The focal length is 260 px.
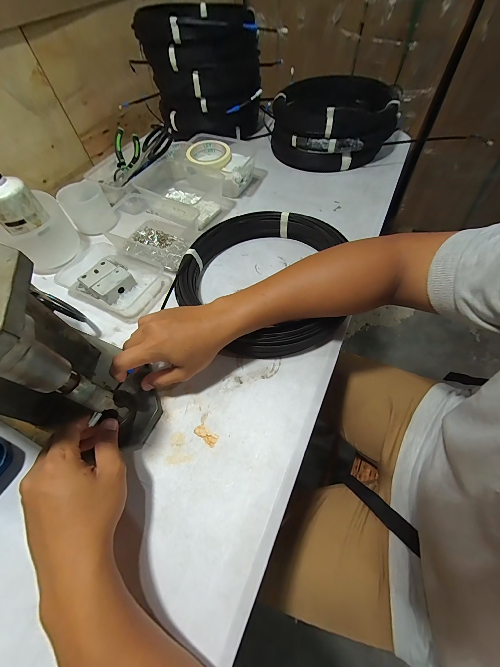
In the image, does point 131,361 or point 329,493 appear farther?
point 329,493

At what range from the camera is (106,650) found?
0.588ft

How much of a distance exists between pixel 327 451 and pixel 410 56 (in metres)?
1.482

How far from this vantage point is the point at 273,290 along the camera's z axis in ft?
1.040

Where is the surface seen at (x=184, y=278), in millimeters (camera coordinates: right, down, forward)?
(-110, -92, 428)

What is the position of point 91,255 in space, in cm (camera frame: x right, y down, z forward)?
(-31.9, -15.7, 51.5)

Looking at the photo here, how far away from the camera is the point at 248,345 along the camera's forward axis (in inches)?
13.94

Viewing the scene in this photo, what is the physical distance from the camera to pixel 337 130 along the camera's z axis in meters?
0.545

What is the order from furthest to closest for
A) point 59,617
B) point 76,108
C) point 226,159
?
point 76,108, point 226,159, point 59,617

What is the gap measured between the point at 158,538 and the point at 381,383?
1.332 ft

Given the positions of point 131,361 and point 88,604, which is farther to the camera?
point 131,361

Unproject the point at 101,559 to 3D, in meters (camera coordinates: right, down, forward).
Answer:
(-0.122, 0.186, 0.210)

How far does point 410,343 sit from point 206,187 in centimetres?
100.9

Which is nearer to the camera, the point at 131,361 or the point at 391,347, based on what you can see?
the point at 131,361

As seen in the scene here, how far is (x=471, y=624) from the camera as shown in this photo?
0.193m

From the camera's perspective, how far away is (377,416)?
447mm

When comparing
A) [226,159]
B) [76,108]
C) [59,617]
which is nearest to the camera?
[59,617]

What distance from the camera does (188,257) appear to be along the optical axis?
1.466ft

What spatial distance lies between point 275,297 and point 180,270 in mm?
200

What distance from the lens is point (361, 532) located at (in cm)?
37.9

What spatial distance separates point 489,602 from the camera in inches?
7.14

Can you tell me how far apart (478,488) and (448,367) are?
3.343ft

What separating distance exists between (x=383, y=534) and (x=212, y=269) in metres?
0.500
